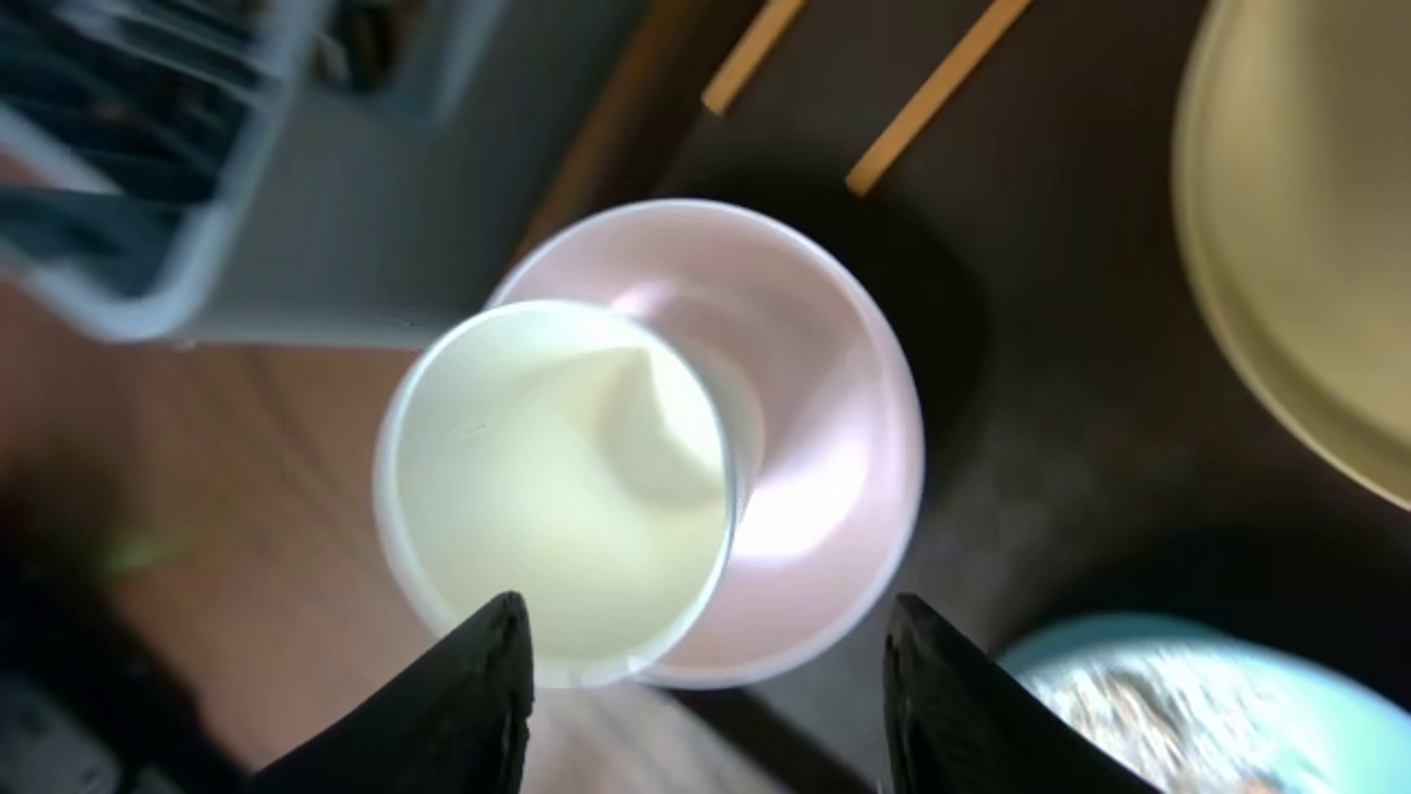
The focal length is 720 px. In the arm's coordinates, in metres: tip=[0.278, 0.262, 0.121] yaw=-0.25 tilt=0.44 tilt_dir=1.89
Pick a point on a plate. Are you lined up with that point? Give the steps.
Plate: at (697, 265)
Going straight down, the gripper lands at: (797, 497)
Gap right in the image: about -0.025 m
Gap up in the image: about 0.063 m
Image right, in the arm's axes = (cos(yaw), sin(yaw)) = (cos(-0.25), sin(-0.25)) = (0.969, -0.247)
Image up, in the arm's axes = (-sin(yaw), cos(yaw)) = (0.247, 0.969)
Move = gap right * image right + gap up * image up = -0.025 * (0.969, -0.247) + 0.063 * (0.247, 0.969) = (-0.009, 0.067) m
Target = tip + move = (0.278, 0.262) + (-0.009, 0.067) = (0.269, 0.329) m
Length of the move = sqrt((-0.009)^2 + 0.067^2) = 0.068 m
Lined up (within 0.02 m)? 0.068 >= 0.02, so no
